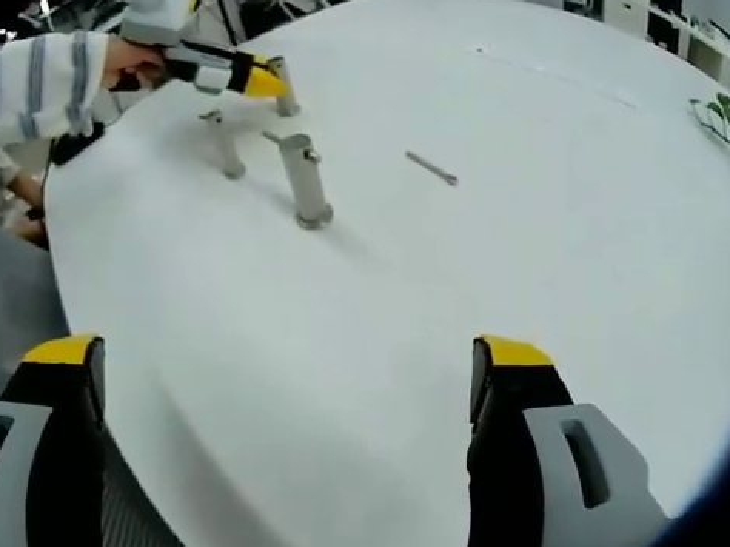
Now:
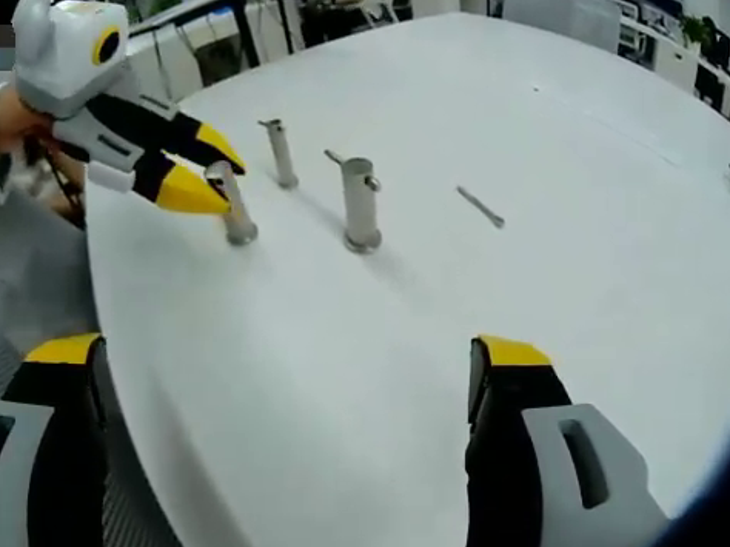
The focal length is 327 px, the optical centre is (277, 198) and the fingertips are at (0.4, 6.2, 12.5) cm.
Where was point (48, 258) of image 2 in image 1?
[21, 282]
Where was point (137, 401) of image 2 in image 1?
[126, 400]
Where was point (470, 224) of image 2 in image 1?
[421, 187]
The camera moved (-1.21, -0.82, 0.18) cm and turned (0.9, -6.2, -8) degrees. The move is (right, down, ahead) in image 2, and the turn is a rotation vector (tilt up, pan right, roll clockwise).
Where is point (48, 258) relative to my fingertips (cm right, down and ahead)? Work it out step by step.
In image 1: (21, 282)
Lens distortion: too large to triangulate
Estimated depth ~ 25.0 cm
Right of the camera ~ -21.6 cm
Down from the camera ~ 5.7 cm
From the fingertips = (right, down, depth) - fingertips = (-21.6, 5.7, 25.0) - (0.4, 6.2, 12.5) = (-22.0, -0.5, 12.5) cm
Would closing now pinch that exact spot? no
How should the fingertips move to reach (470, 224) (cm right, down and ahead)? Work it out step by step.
In image 1: (421, 187)
Lens distortion: too large to triangulate
Estimated depth ~ 21.2 cm
Right of the camera ~ 14.3 cm
Down from the camera ~ 2.0 cm
From the fingertips = (right, down, depth) - fingertips = (14.3, 2.0, 21.2) - (0.4, 6.2, 12.5) = (13.9, -4.2, 8.7) cm
Would closing now pinch that exact spot? no
